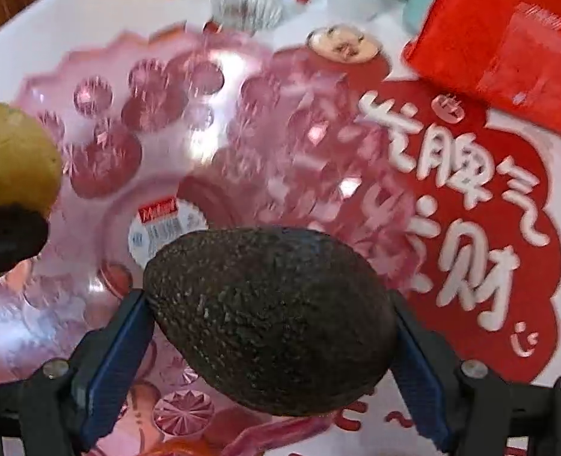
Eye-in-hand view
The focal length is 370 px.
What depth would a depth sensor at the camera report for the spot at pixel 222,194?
25.2 centimetres
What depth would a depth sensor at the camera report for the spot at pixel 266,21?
34.4 centimetres
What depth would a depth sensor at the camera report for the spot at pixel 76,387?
6.7 centimetres
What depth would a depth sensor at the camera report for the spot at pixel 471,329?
22.8 centimetres
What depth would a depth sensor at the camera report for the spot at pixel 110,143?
24.3 centimetres
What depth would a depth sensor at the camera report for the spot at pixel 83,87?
22.2 centimetres
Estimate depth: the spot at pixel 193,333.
9.2 centimetres
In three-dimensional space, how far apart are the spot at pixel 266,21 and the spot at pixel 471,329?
34.5 centimetres
